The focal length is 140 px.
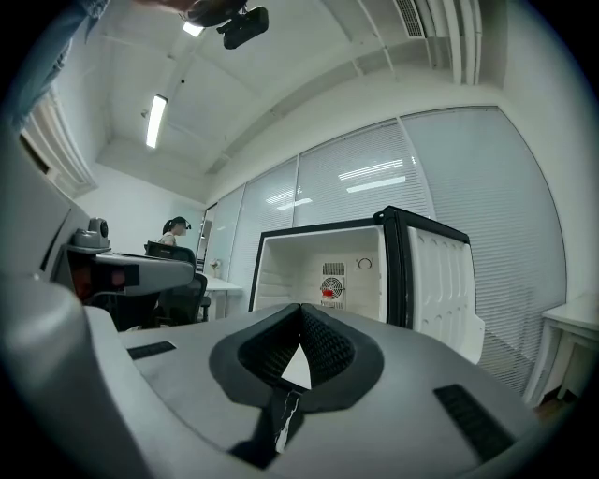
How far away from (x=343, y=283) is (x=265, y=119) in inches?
115.00

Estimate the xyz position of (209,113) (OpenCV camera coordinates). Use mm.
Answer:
(-1683, -2173, 1829)

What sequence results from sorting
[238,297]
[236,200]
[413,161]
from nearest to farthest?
[413,161]
[238,297]
[236,200]

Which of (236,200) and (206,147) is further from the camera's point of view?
(206,147)

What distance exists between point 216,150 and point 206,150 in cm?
27.3

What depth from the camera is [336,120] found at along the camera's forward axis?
1.330m

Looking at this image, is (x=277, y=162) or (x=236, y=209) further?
(x=236, y=209)

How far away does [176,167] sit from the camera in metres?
2.740

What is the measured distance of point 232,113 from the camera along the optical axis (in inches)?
75.70

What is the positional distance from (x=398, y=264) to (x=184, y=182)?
442.9 cm

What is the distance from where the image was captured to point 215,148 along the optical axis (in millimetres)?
2623

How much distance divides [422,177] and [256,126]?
9.274ft

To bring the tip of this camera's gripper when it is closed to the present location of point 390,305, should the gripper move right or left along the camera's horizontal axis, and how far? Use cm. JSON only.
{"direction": "right", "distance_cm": 17.1}

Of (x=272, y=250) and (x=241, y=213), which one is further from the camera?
(x=241, y=213)

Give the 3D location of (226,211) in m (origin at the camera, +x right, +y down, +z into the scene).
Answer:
(-1.359, -0.382, 2.348)

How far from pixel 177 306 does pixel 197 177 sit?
3.827 metres

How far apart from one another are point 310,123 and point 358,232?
1.916m

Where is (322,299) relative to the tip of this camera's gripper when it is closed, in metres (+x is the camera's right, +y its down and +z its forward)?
(0.087, 0.206, 0.410)

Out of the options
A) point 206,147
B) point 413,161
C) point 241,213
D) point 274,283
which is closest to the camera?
point 274,283

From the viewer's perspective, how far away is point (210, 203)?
3088 millimetres

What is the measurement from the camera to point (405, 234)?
24.1 cm

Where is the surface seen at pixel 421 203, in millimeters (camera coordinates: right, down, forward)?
(759, -188, 731)

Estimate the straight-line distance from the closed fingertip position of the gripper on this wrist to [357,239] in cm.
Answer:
32.0

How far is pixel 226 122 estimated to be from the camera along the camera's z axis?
207.1 centimetres

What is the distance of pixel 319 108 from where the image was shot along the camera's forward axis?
5.129ft

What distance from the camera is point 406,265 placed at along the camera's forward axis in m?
0.220

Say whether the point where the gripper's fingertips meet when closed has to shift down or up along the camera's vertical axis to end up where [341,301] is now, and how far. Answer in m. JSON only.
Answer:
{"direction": "down", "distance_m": 0.198}
